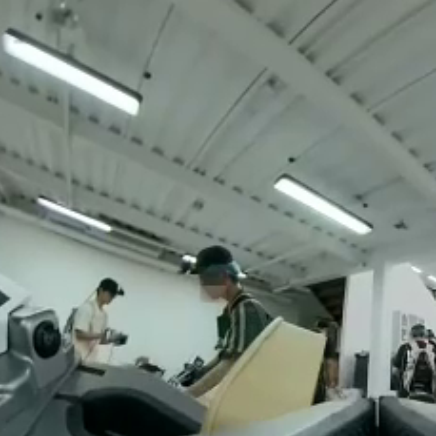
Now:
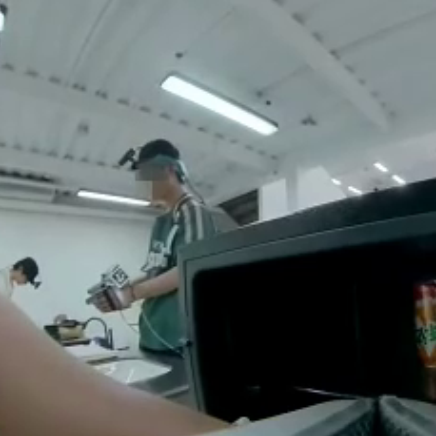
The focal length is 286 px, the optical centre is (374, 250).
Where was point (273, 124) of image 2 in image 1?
[367, 225]
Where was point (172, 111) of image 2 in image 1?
[279, 204]
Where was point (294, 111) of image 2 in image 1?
[387, 215]
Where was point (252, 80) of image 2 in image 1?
[352, 186]
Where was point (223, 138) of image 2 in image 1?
[321, 230]
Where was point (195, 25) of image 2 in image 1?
[307, 137]
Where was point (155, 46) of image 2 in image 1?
[270, 149]
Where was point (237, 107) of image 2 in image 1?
[336, 208]
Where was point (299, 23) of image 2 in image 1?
[398, 140]
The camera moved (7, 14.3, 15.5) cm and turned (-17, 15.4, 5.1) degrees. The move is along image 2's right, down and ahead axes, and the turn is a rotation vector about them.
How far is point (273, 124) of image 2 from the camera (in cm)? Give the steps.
Match in image 1: (367, 225)
Lens distortion: too large to triangulate
Depth by eye ≈ 267.1 cm
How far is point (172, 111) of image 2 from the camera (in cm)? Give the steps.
Match in image 1: (279, 204)
Lens distortion: too large to triangulate
Depth by eye ≈ 255.2 cm
